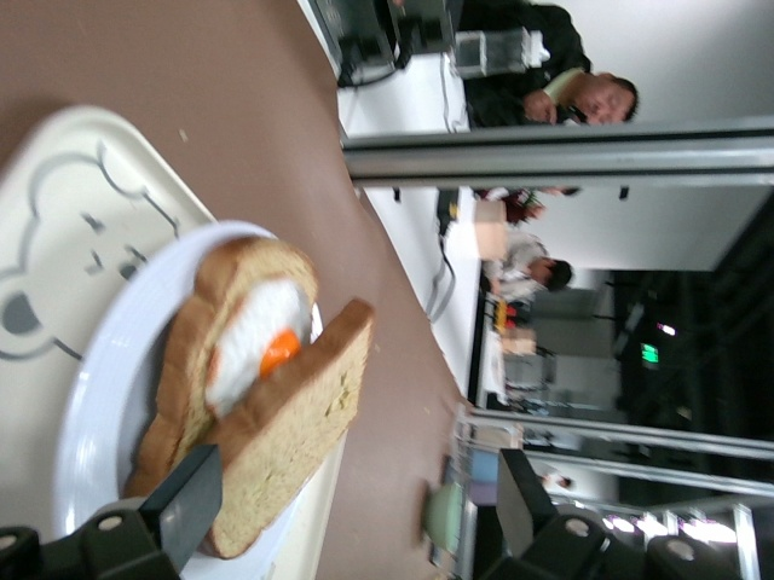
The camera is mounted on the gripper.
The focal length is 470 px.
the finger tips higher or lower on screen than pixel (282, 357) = Lower.
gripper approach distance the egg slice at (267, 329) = 9.2 centimeters.
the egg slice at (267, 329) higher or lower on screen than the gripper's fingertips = Higher.
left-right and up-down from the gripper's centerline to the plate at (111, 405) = Left 10.2 centimeters and up 1.6 centimeters.
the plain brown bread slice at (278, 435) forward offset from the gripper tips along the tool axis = 8.5 centimeters.
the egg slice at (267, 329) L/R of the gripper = Left.
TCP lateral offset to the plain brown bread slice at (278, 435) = Left 5.0 centimeters.
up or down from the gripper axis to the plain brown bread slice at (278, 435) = Down.
